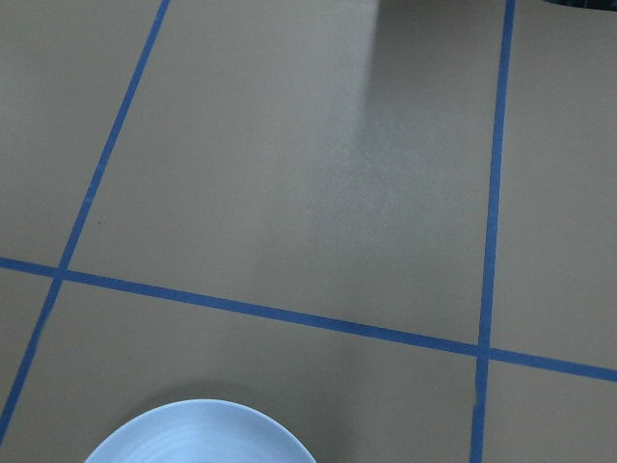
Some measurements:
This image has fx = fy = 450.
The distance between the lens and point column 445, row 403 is 38.0 cm.
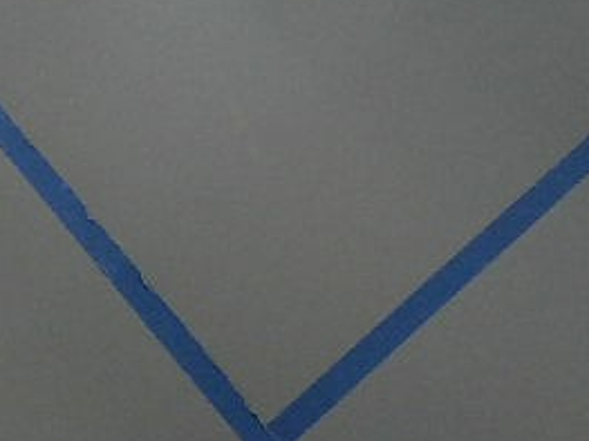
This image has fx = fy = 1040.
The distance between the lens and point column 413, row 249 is 37.8 cm.
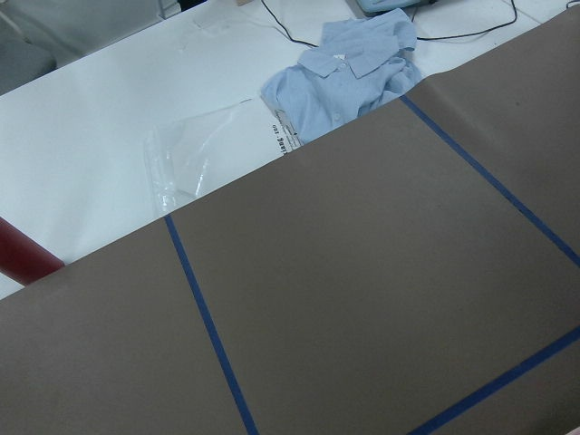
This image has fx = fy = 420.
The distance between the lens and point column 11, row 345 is 54.9 cm.
